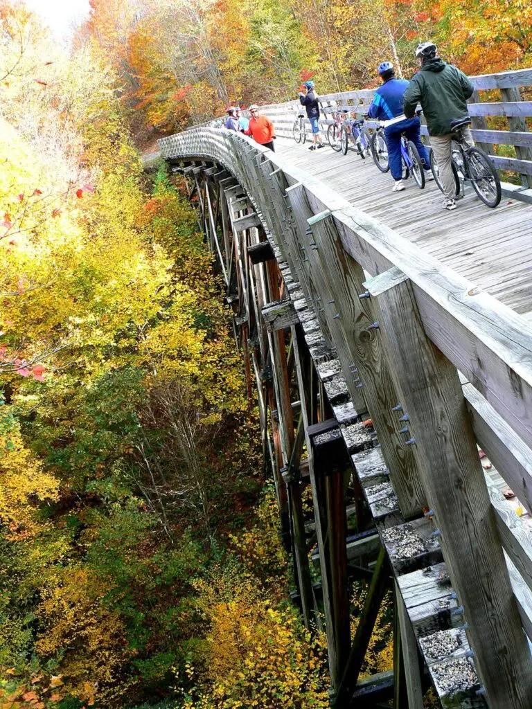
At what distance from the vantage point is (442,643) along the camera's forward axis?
1910mm

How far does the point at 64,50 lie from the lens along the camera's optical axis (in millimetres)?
29016

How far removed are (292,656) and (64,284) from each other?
429 inches

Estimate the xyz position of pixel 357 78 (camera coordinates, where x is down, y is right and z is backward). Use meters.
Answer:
(-13.09, 4.35, -29.44)

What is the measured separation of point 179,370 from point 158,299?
2472 mm

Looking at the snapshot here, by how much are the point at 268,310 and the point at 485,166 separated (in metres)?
2.43

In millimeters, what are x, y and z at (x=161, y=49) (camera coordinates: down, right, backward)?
(-19093, -6567, -38844)

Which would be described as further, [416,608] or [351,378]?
[351,378]

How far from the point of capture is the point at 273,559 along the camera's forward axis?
14.2m

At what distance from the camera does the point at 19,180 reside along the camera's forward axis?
1498 cm

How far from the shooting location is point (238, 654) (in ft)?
37.2

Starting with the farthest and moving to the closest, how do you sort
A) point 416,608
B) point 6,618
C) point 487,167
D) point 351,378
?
1. point 6,618
2. point 487,167
3. point 351,378
4. point 416,608

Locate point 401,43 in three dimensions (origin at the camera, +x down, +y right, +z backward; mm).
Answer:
(-12712, 5529, -25344)

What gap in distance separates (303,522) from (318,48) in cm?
2691

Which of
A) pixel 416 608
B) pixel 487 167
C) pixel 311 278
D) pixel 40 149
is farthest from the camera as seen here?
pixel 40 149

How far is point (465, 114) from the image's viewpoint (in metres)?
5.91

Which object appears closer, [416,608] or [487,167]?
[416,608]

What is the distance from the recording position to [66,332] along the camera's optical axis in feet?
51.7

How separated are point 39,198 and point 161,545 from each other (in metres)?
9.53

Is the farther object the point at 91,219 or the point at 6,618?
the point at 91,219

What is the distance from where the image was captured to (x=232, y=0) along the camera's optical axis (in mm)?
36625

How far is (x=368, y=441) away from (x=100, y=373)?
43.4ft

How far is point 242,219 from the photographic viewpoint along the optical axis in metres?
9.55
